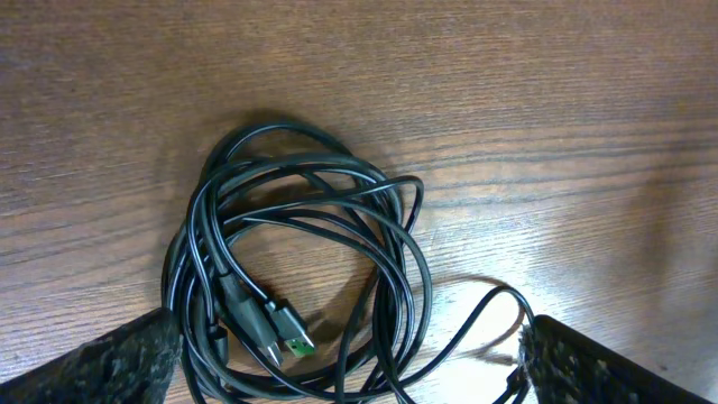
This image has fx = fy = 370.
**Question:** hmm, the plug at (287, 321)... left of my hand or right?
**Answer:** Left.

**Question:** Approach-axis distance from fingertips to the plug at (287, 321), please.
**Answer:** 0.049 meters.

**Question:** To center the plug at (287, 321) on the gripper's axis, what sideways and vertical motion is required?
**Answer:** Left: 0.031 meters, down: 0.045 meters.

